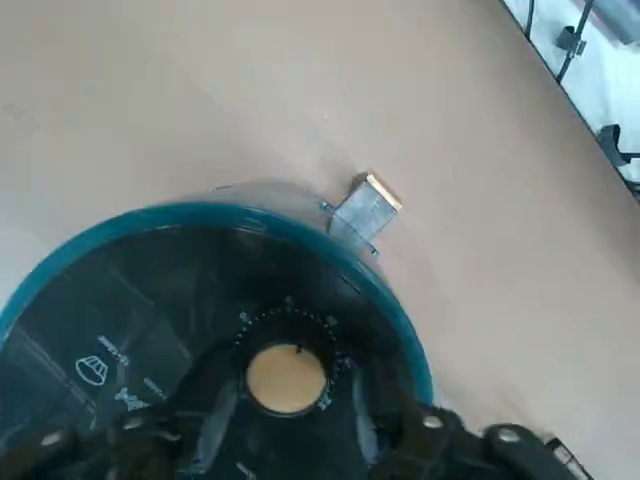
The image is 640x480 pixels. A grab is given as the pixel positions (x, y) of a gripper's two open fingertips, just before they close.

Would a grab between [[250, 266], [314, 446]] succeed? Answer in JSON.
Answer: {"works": true}

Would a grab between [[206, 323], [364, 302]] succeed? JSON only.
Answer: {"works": false, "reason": "slips"}

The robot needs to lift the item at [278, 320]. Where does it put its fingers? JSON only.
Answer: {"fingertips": [[219, 347], [358, 364]]}

